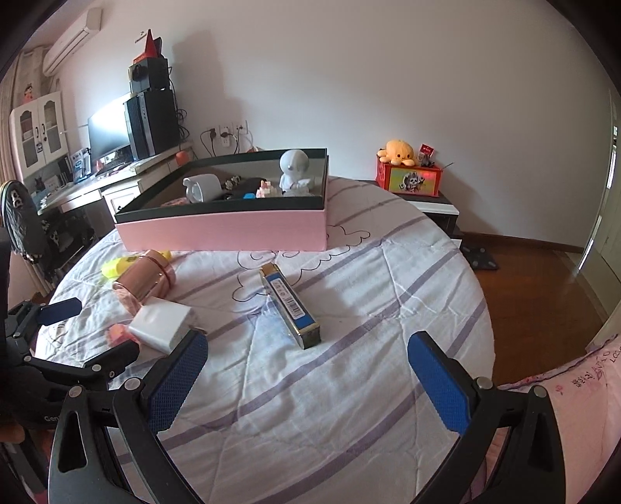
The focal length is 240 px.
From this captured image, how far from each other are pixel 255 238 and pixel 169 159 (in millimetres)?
1177

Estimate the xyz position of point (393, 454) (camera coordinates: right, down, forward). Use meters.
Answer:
(0.047, 0.101, 0.092)

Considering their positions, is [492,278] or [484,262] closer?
[492,278]

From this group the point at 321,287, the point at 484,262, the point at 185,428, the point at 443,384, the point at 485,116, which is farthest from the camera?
the point at 484,262

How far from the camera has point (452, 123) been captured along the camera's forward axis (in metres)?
1.017

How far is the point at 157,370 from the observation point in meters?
0.071

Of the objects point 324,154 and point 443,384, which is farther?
point 324,154

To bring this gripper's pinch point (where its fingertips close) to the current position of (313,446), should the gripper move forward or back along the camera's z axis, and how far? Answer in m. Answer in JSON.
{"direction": "back", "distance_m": 0.028}

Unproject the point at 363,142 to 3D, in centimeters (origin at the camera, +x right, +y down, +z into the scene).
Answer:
(32.1, -68.7, 118.7)

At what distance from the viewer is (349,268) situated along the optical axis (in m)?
0.218

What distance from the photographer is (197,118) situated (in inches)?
44.50

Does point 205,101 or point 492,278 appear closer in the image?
point 205,101

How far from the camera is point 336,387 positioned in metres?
0.131

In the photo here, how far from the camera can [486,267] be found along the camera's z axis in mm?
1224

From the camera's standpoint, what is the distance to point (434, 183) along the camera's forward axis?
3.520 feet

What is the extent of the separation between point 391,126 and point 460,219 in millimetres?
802

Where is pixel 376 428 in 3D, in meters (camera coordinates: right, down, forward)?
(0.039, 0.090, 0.107)

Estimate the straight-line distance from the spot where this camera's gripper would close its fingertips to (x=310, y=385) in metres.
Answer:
0.037

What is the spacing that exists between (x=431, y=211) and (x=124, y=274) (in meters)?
1.154

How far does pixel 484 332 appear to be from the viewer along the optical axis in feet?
0.483

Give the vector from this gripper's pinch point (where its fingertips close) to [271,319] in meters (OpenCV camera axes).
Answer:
(-0.027, 0.005, 0.049)

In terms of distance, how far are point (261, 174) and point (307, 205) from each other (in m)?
0.254

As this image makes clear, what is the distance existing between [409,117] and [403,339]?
135.5 cm

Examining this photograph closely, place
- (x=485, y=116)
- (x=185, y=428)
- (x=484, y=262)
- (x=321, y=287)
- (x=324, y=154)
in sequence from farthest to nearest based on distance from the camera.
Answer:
(x=484, y=262)
(x=485, y=116)
(x=324, y=154)
(x=321, y=287)
(x=185, y=428)

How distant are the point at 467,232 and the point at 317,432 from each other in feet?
5.921

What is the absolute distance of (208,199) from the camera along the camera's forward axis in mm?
330

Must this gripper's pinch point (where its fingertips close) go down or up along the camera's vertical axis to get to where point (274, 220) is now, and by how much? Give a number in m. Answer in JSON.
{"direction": "up", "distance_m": 0.081}
